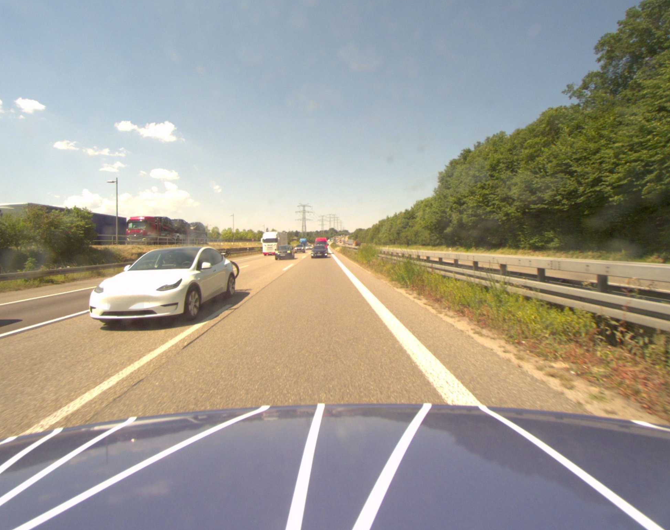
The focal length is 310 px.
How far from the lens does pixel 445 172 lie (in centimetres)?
6601

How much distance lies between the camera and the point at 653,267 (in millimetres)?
23403

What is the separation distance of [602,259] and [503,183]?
18.5 metres

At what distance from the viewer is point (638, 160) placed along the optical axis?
23.5 meters

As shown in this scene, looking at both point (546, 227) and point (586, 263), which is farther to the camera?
point (546, 227)

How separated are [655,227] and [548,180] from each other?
8846 mm

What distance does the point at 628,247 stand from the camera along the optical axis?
2822 centimetres

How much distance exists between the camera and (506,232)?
4616 centimetres

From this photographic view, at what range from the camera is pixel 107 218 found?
35456 millimetres

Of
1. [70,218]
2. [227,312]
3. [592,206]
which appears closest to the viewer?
[227,312]

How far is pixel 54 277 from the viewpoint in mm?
15361

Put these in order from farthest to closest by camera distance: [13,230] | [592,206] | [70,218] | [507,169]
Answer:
1. [507,169]
2. [592,206]
3. [70,218]
4. [13,230]

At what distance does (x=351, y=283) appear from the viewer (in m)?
12.8

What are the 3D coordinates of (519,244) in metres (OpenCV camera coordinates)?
(24.70, -2.82, 43.53)

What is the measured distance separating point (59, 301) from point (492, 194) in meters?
55.5

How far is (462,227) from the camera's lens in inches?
2335

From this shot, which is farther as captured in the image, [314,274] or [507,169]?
[507,169]

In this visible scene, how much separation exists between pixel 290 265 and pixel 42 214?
16406 mm

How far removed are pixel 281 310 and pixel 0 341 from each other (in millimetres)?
5581

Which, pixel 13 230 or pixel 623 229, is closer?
pixel 13 230

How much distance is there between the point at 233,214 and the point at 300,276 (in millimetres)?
51586

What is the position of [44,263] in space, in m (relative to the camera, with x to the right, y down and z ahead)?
(-18.43, -0.10, 19.03)

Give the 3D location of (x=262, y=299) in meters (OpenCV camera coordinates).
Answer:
(-2.35, 1.06, 9.91)
